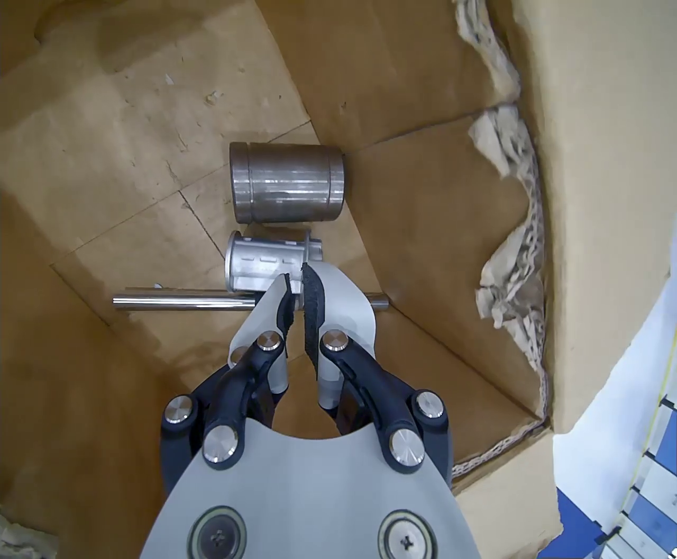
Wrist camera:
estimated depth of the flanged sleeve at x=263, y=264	16.6 cm.
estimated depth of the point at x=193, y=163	17.5 cm.
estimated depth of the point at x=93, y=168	16.0 cm.
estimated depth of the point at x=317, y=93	15.8 cm.
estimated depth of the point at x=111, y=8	13.5 cm.
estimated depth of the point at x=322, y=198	16.0 cm.
